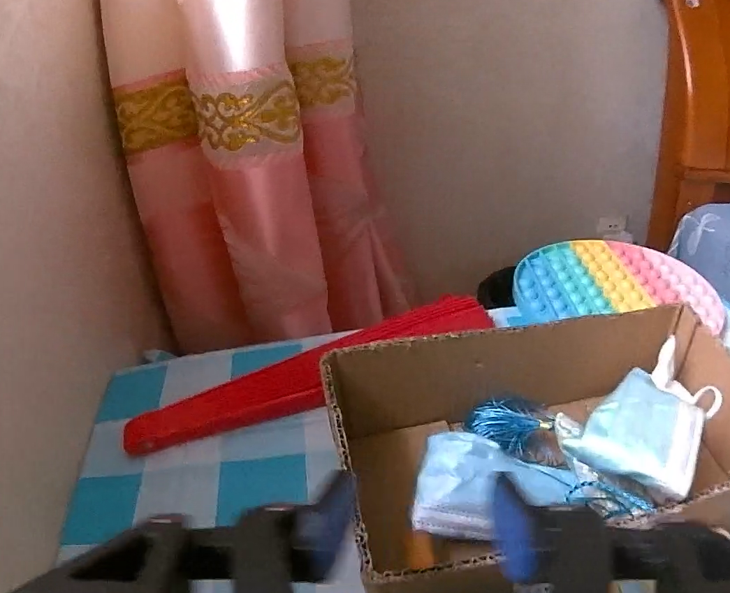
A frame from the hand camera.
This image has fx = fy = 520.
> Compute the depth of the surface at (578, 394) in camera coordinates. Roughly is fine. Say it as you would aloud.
thirty centimetres
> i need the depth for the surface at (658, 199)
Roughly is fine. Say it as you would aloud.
one hundred centimetres
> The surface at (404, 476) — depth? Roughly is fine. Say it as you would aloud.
twenty-seven centimetres
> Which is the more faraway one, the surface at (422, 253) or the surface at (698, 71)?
the surface at (422, 253)
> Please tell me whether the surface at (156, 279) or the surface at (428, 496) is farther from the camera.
the surface at (156, 279)
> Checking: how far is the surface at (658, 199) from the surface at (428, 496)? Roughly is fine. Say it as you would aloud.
one hundred four centimetres
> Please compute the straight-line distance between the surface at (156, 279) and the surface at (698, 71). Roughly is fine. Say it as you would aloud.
one hundred one centimetres
